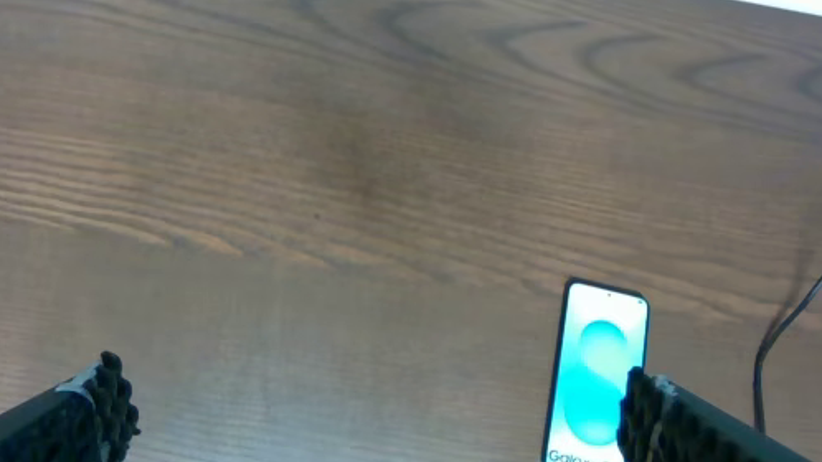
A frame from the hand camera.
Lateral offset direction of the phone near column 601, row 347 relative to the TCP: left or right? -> Right.
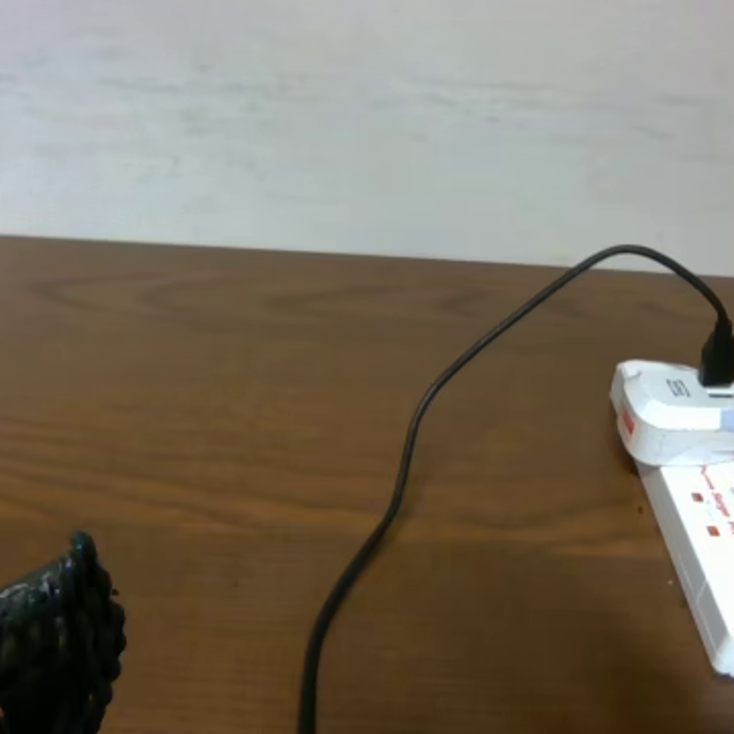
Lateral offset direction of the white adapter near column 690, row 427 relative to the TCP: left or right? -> Right.
